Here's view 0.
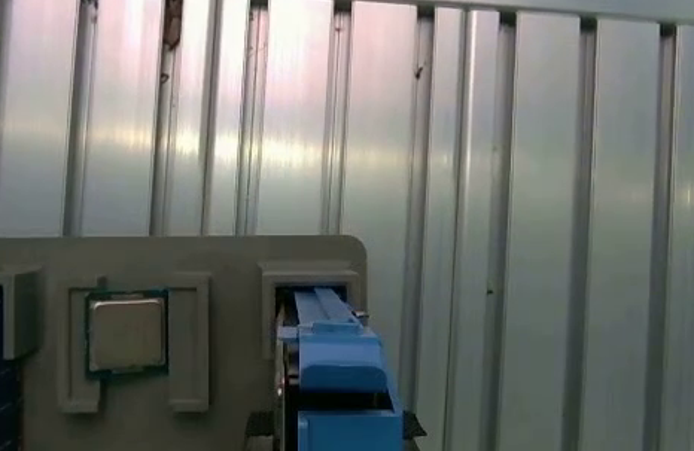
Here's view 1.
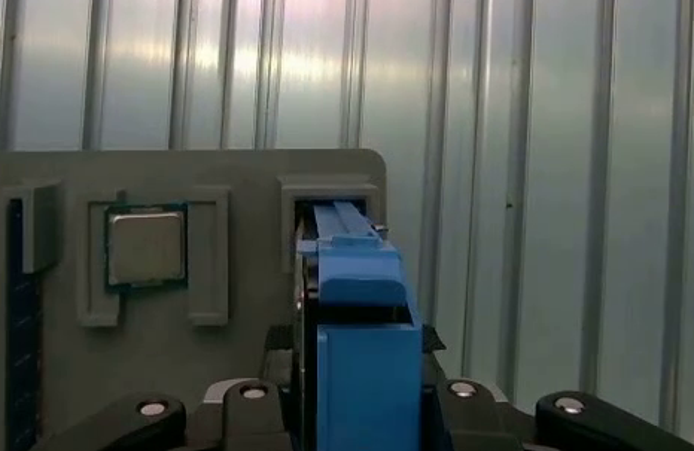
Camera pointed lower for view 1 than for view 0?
Yes.
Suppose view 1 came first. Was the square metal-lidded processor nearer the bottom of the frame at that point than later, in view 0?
No.
